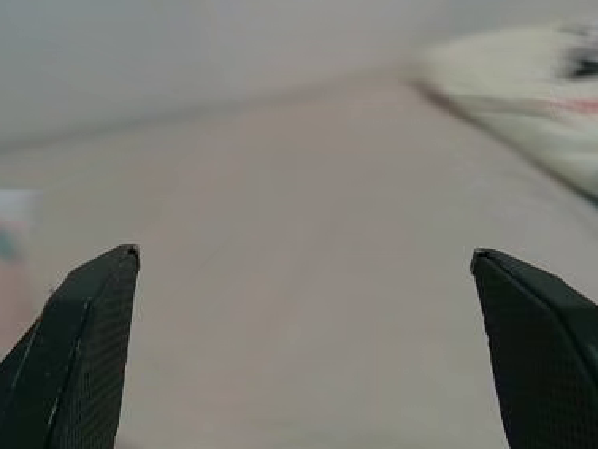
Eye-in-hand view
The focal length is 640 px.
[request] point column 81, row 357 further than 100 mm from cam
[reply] nope
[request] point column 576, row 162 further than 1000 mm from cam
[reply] nope
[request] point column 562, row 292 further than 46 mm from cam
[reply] yep
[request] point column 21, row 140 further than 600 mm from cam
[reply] yep
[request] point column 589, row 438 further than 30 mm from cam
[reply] yep
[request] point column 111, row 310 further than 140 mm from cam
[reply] nope
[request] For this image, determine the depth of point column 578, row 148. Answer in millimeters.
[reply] 811 mm from the camera.
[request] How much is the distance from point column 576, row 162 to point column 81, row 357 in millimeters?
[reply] Roughly 815 mm.
